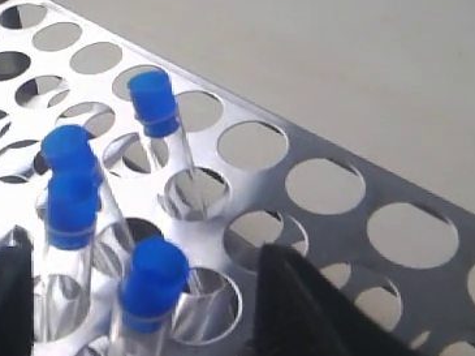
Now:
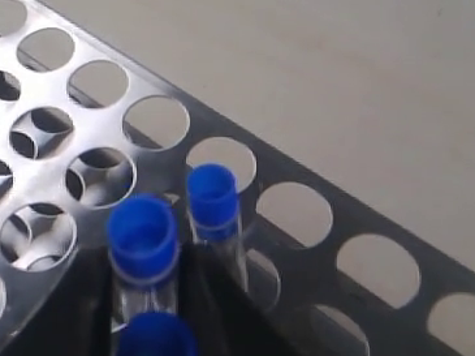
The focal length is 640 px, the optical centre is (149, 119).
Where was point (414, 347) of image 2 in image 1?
[349, 245]
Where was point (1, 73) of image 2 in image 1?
[17, 53]
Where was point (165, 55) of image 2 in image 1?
hidden
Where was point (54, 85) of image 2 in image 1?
[59, 60]
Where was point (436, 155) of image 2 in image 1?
[446, 172]
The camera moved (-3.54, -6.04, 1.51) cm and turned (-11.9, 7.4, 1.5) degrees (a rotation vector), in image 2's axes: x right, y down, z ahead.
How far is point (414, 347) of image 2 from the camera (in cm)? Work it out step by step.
Same point in image 1: (349, 245)
Lens distortion: small
Without the rotation = (349, 245) rotated by (11.9, -7.4, -1.5) degrees = (260, 105)
Parallax in y = 105 - 347 = -242 px
Pixels from centre = 105 - 119 = -14 px
Depth = (focal length * move down - pixels from centre * move ahead) / parallax = (640 * (-6.04) - (-14) * 1.51) / (-242) = (-3865.6 - (-21.14)) / (-242) = -3844.46 / (-242) = 15.9 cm
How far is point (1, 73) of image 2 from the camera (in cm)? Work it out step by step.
Same point in image 1: (17, 53)
Lens distortion: small
Without the rotation = (17, 53) rotated by (11.9, -7.4, -1.5) degrees = (-84, -87)
Parallax in y = -87 - 73 = -160 px
Pixels from centre = -87 - 119 = -206 px
Depth = (focal length * move down - pixels from centre * move ahead) / parallax = (640 * (-6.04) - (-206) * 1.51) / (-160) = (-3865.6 - (-311.06)) / (-160) = -3554.54 / (-160) = 22.2 cm
